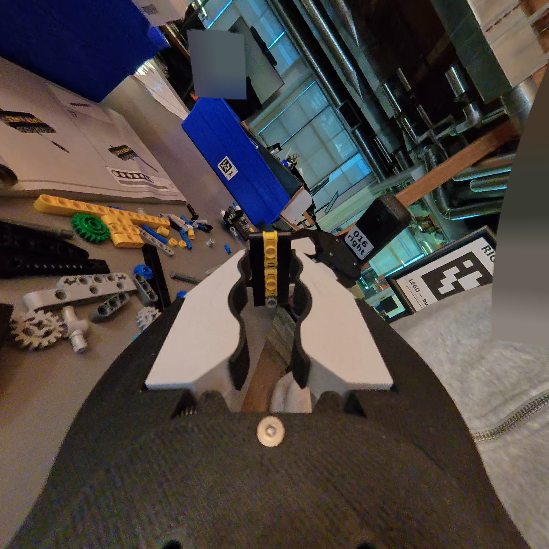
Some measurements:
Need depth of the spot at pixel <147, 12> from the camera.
Looks like 8.3 in.
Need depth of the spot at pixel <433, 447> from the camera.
Looks like 2.0 in.
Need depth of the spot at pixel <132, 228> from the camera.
Looks like 7.2 in.
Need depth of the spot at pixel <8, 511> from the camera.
Looks like 2.9 in.
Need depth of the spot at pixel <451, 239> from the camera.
Looks like 149.1 in.
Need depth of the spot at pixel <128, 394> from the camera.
Looks like 2.4 in.
